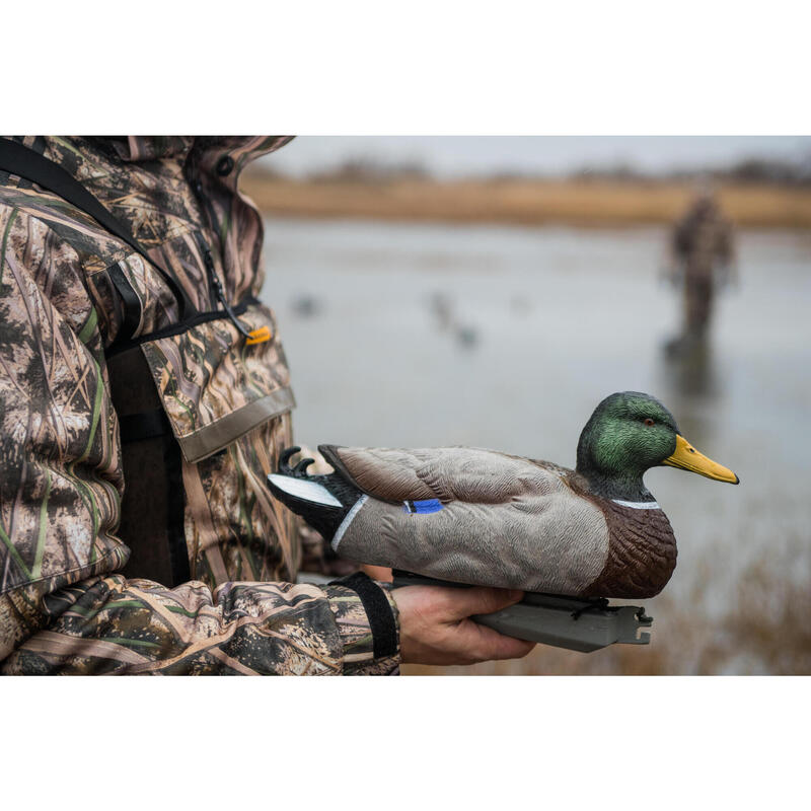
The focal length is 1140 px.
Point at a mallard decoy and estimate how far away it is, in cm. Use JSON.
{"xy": [511, 505], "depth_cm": 95.8}
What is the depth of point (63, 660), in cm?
88.6
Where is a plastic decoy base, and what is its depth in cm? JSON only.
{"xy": [558, 618], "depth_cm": 98.3}
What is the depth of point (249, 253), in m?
1.163
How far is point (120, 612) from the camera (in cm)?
90.2
